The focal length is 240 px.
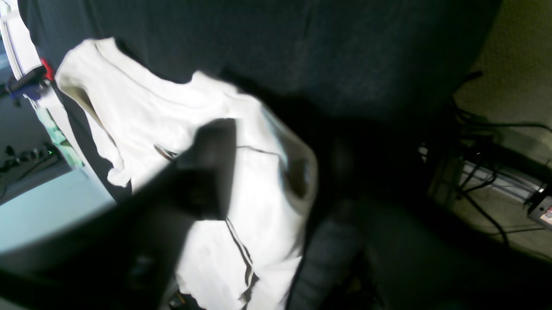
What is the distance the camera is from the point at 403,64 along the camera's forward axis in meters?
0.08

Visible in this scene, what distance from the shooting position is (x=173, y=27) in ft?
0.49

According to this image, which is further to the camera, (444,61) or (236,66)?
(236,66)

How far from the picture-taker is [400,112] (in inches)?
3.67

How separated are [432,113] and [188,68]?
0.465ft

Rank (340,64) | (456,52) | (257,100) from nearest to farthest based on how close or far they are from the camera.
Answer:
(456,52) → (340,64) → (257,100)

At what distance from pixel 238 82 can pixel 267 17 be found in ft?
0.12

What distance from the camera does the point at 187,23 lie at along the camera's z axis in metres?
0.14

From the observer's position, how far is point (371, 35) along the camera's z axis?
0.08 meters

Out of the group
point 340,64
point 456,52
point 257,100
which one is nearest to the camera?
point 456,52

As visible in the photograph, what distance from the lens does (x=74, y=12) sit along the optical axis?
0.737 ft

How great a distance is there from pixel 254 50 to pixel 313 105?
4.2cm

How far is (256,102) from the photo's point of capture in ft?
0.39

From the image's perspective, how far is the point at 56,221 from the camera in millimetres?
851

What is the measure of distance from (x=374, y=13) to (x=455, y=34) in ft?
0.09

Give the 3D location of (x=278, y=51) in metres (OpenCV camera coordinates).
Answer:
(0.000, -0.049, 0.111)

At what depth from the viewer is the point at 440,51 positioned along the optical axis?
0.08 meters

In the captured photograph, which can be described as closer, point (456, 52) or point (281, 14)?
point (456, 52)

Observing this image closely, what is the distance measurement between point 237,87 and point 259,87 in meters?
0.01

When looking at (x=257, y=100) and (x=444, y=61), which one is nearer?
(x=444, y=61)

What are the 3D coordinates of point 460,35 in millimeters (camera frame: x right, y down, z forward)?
(57, -37, 72)

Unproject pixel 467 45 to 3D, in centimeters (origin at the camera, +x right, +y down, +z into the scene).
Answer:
(5.9, -3.4, 7.3)

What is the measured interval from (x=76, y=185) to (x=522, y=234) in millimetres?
1523
